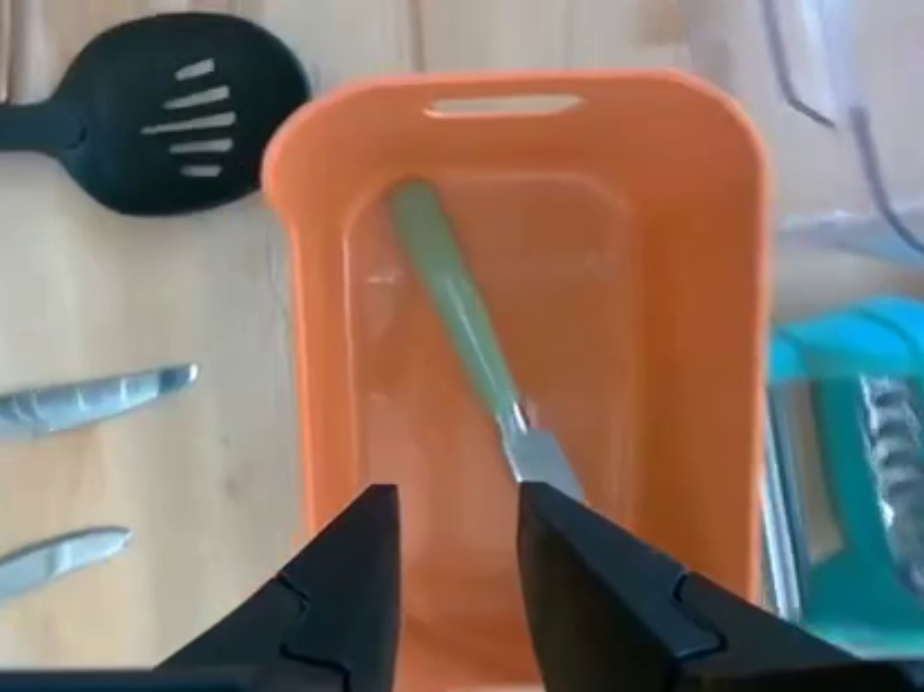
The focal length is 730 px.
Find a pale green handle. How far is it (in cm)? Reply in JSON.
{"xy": [422, 224], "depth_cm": 27.1}
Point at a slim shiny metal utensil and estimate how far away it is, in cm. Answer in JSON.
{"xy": [41, 411], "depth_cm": 29.5}
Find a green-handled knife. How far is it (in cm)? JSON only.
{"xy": [16, 572], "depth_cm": 30.5}
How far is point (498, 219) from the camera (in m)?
0.28
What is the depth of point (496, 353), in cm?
27.8
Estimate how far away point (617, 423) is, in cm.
28.4
